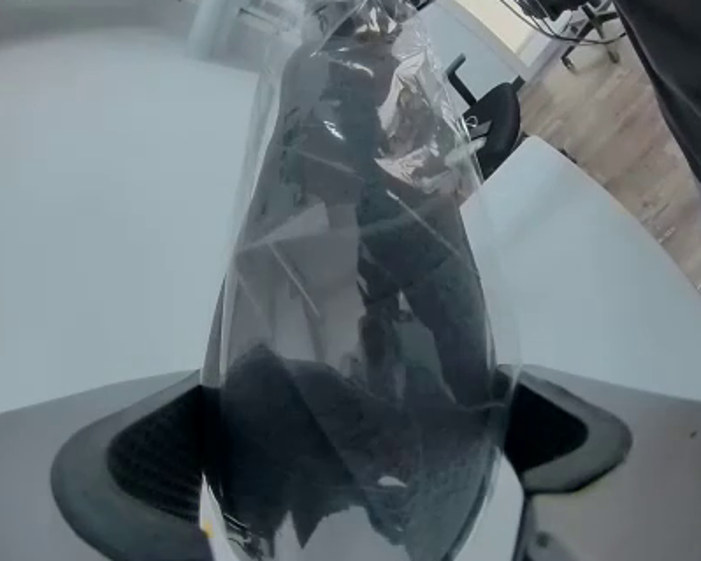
farther from camera: the spot at (166, 278) or the spot at (557, 196)?
Answer:
the spot at (166, 278)
camera distance: the spot at (224, 136) less than the spot at (257, 7)? True or false?
Answer:
true
Say the depth of the spot at (571, 115).
Answer:
~111.3 centimetres
What's the z-distance of the spot at (137, 76) from the camera?
Answer:
~78.0 centimetres
Estimate how far from the lens the spot at (540, 141) is.
Answer:
~36.1 centimetres
